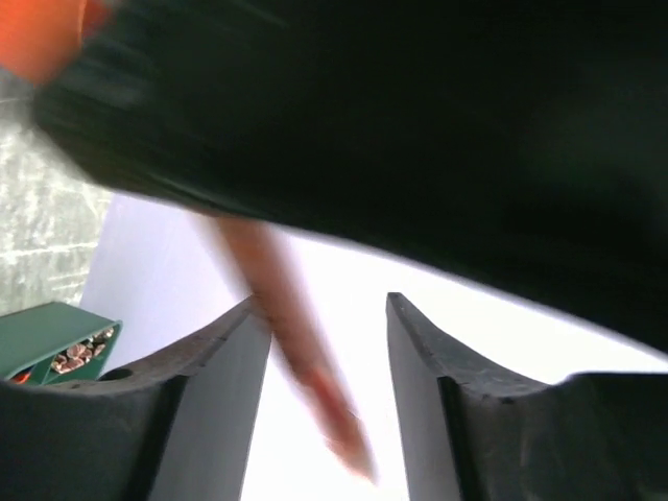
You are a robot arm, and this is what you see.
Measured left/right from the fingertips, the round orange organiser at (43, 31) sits 16 centimetres to the left.
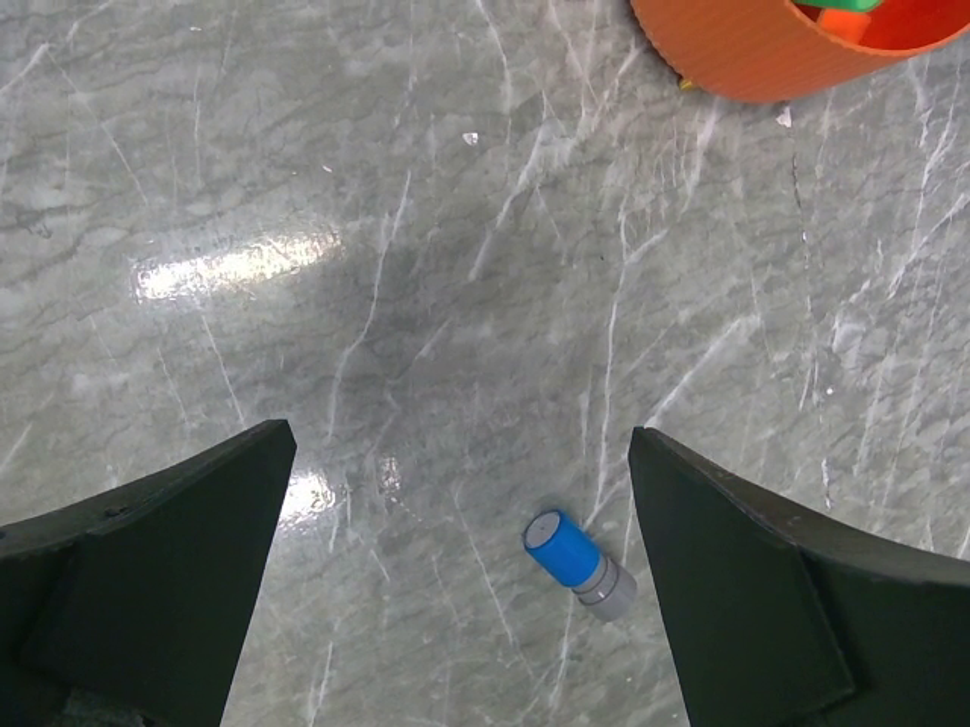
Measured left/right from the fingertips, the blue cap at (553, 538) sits 4 centimetres to the right.
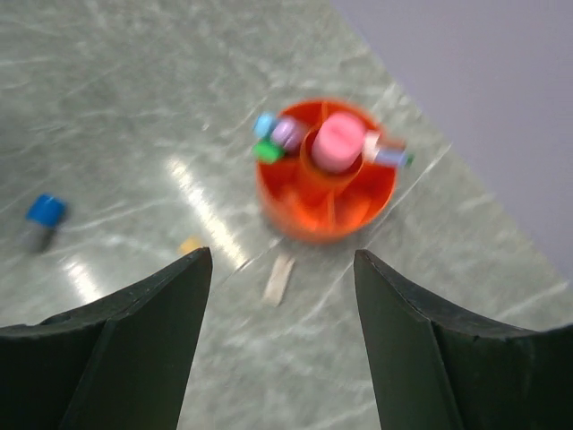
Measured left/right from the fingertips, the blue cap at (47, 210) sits 27 centimetres to the left.
